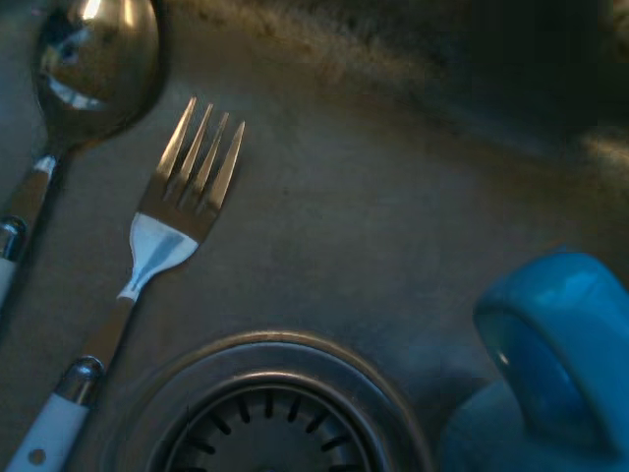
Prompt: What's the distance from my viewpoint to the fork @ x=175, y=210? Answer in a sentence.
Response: The fork @ x=175, y=210 appears at a camera distance of 204 mm.

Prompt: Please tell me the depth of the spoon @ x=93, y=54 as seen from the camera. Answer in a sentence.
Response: The distance from the camera to the spoon @ x=93, y=54 comes out to 200 mm.

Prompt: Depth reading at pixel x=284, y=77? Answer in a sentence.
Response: The distance between the lens and pixel x=284, y=77 is 213 mm.

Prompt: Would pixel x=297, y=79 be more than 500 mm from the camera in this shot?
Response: No

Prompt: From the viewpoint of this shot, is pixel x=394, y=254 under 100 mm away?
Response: No

